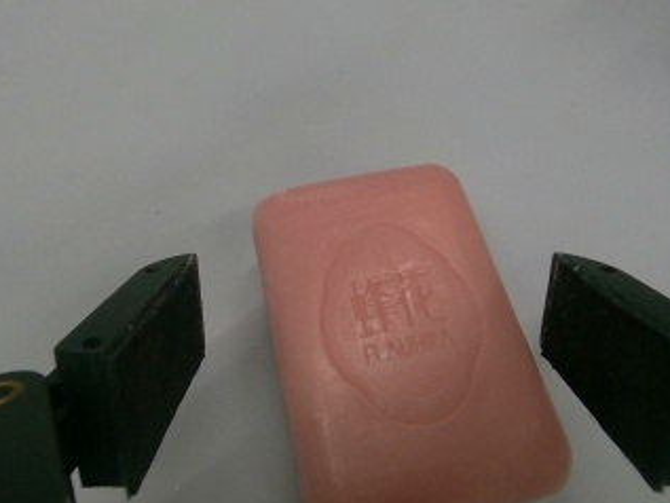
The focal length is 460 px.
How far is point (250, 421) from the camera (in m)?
0.112
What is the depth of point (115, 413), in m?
0.063
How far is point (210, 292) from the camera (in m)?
0.127
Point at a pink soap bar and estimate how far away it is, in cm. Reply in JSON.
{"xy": [423, 421], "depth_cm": 8.6}
